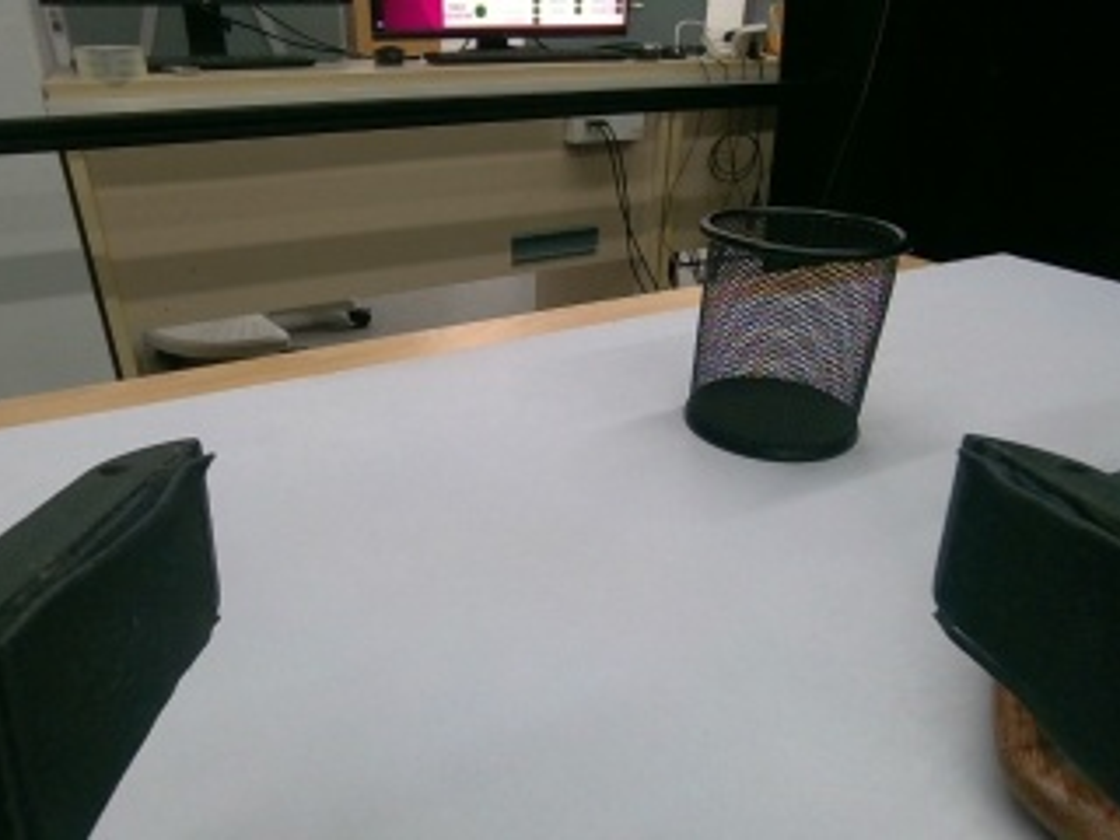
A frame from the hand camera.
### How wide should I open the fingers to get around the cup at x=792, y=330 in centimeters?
7.7 cm, roughly.

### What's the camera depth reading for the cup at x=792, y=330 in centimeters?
Looks like 32.2 cm.

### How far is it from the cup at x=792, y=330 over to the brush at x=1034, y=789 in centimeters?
That's roughly 19.0 cm.

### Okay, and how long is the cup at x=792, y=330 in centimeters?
About 12.6 cm.

